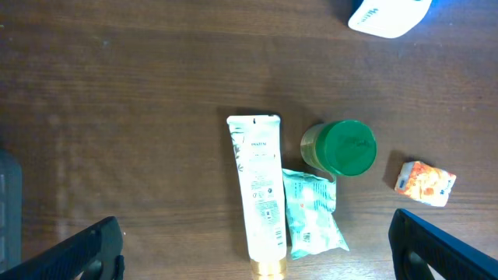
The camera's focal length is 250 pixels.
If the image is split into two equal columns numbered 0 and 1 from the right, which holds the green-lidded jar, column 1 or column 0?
column 0

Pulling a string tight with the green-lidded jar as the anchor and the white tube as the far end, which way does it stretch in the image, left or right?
left

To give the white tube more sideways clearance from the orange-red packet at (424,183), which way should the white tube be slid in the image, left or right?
left

